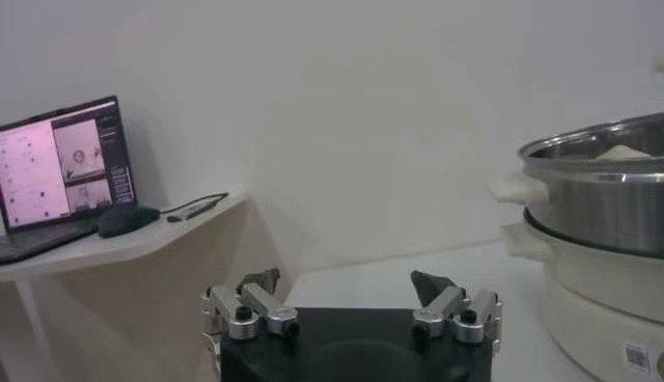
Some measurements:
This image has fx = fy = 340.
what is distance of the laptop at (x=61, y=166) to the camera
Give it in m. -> 0.751
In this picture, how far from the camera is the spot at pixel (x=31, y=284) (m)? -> 0.894
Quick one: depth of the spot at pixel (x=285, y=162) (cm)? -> 73.8
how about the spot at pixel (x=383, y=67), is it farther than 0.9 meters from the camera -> No
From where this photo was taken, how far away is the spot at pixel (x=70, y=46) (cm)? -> 76.7
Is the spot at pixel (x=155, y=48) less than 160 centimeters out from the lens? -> Yes
